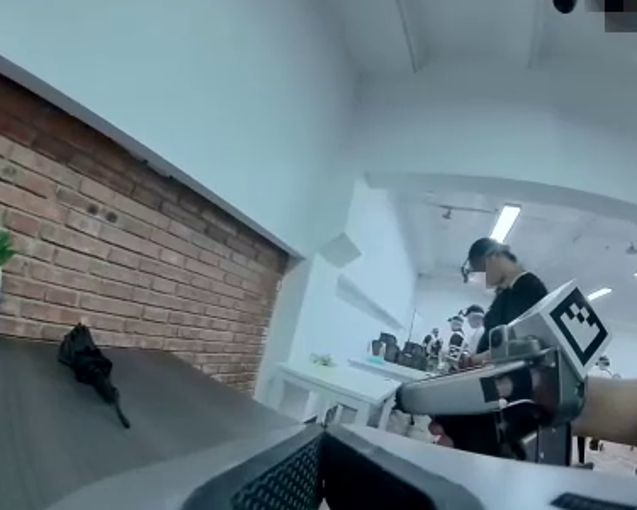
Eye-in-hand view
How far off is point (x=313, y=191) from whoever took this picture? About 66.5 in.
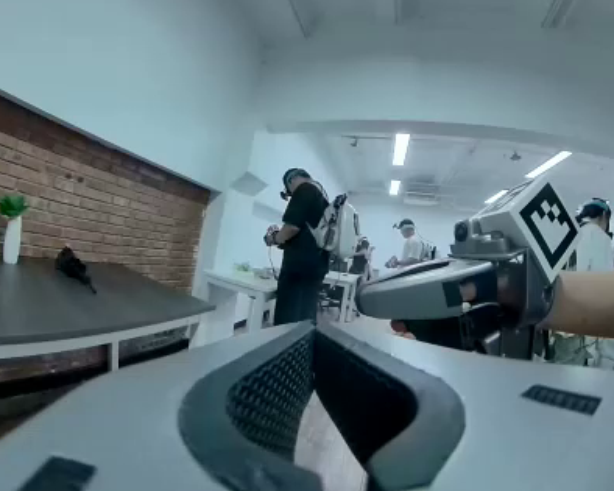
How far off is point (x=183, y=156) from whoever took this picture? About 59.1 in.
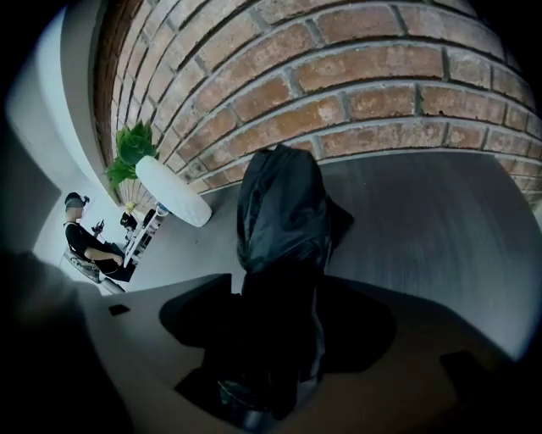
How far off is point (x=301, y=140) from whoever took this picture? About 8.5 in.
